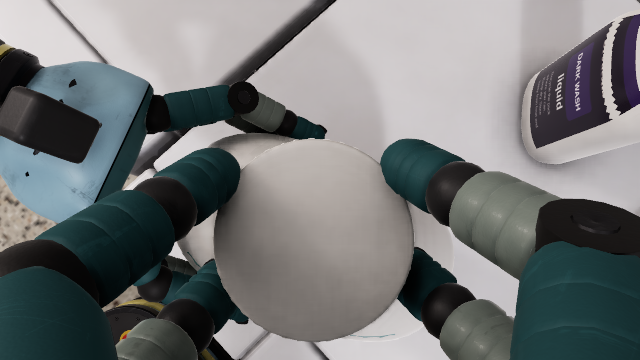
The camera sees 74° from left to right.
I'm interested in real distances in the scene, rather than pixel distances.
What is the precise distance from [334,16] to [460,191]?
42.9 cm

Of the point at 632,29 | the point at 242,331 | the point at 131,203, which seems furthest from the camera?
the point at 242,331

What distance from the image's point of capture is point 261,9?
0.478 metres

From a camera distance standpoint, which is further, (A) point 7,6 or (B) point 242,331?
(A) point 7,6

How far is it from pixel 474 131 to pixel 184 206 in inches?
16.67

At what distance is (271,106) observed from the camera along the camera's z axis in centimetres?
23.9

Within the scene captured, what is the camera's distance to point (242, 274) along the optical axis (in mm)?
111

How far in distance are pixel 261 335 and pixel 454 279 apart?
35.5 cm

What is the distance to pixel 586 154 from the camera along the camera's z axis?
39.8 centimetres

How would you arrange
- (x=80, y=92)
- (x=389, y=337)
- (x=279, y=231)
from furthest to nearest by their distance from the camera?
(x=389, y=337)
(x=80, y=92)
(x=279, y=231)

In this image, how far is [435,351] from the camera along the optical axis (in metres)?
0.436

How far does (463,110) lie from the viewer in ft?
1.534

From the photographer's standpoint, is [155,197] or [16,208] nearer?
[155,197]

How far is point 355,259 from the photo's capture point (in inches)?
4.42

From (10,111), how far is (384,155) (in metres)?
0.121

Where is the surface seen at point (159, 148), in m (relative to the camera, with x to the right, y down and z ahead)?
(-0.181, -0.036, 0.481)

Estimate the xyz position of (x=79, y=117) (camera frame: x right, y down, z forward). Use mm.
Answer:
(-84, -22, 148)

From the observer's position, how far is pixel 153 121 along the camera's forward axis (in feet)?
0.694

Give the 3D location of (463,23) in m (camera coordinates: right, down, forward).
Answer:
(0.162, -0.176, 0.480)

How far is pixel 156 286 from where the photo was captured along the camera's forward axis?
217 mm

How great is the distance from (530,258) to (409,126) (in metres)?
0.402

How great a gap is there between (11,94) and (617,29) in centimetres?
39.2

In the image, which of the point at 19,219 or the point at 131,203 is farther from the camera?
the point at 19,219
